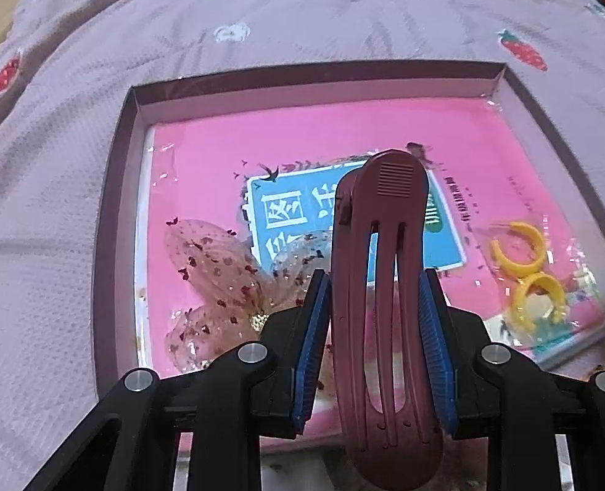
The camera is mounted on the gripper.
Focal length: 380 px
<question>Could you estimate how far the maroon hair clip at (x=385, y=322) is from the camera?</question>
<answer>0.108 m</answer>
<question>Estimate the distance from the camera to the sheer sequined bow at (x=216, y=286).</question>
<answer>0.174 m</answer>
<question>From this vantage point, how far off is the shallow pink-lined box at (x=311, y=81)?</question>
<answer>0.256 m</answer>
